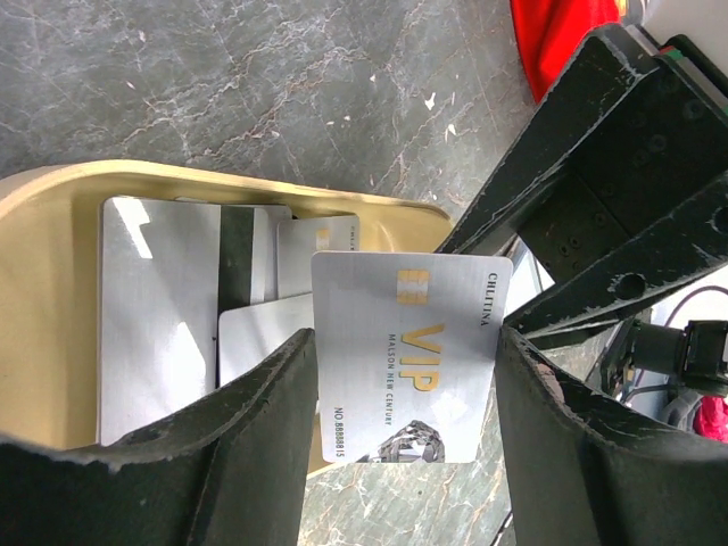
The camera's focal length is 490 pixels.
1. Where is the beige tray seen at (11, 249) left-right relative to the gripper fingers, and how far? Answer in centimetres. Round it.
left by 10 centimetres
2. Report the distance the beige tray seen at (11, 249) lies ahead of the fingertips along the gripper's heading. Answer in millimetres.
7 millimetres
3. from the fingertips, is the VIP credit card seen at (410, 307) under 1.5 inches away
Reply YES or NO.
YES
